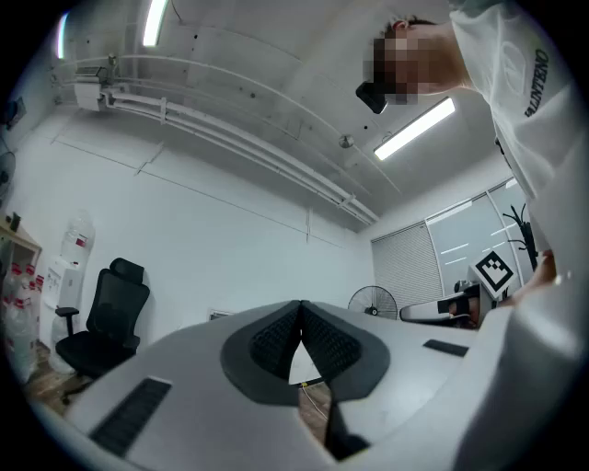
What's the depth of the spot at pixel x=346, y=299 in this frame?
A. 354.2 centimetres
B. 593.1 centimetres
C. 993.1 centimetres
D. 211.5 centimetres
D
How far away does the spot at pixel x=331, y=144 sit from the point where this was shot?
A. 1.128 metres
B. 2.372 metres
B
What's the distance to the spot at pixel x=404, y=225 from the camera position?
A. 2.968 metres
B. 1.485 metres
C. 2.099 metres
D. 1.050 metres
C
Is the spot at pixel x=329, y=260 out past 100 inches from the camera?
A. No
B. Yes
A
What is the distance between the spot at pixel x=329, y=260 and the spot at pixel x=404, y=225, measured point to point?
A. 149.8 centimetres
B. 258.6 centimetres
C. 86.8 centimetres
A
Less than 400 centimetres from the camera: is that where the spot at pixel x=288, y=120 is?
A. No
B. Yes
B
